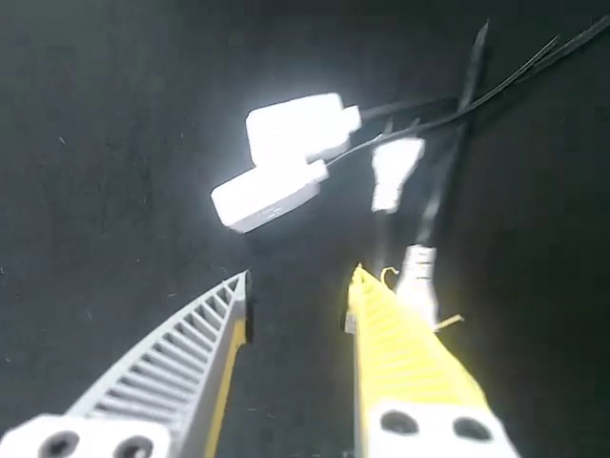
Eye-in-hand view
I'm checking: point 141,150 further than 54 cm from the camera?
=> no
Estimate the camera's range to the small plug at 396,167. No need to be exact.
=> Roughly 20 cm from the viewpoint.
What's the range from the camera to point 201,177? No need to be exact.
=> Somewhere near 24 cm.
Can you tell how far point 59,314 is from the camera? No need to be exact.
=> The camera is 25 cm from point 59,314.
